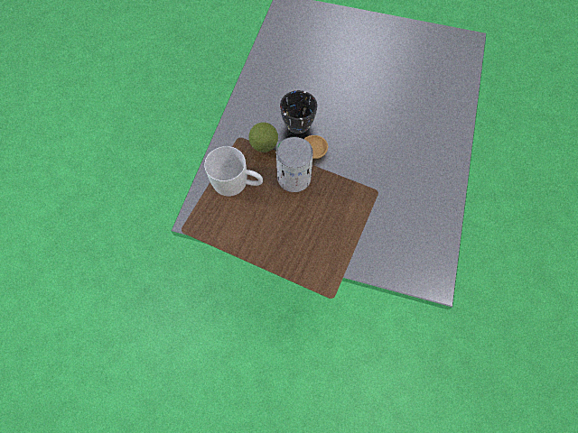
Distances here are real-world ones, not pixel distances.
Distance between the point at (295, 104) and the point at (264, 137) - 5 inches
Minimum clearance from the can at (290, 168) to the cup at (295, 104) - 3 inches
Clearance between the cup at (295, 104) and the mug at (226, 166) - 5 inches
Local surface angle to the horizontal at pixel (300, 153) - 0°
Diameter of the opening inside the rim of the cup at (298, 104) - 3 inches
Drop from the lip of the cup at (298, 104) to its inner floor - 3 inches
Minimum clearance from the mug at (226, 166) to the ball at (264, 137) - 2 inches
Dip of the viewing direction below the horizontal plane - 65°
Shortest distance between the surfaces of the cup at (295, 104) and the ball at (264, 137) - 1 inch
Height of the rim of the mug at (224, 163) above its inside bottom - 3 inches
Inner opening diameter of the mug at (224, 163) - 3 inches
